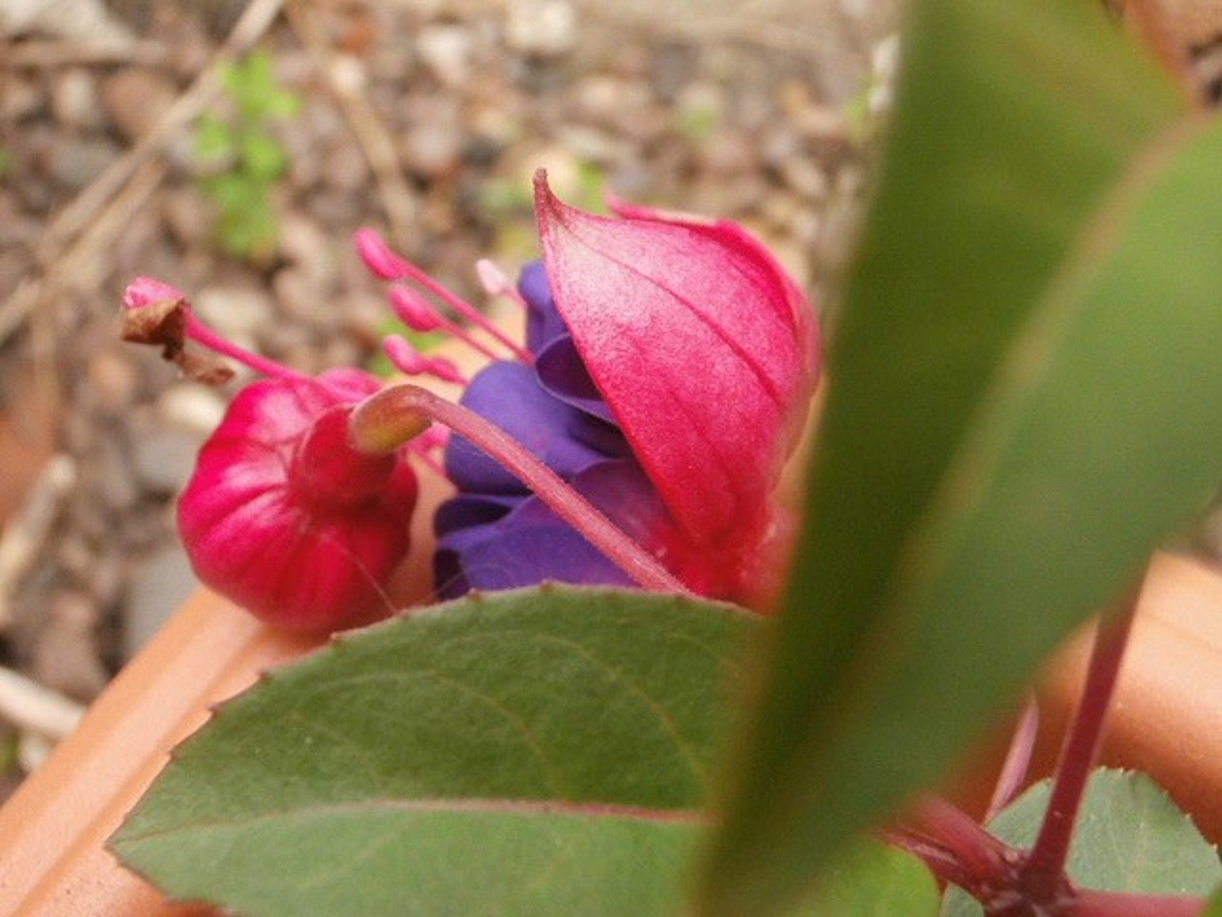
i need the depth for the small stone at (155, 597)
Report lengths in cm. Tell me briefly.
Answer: About 29 cm.
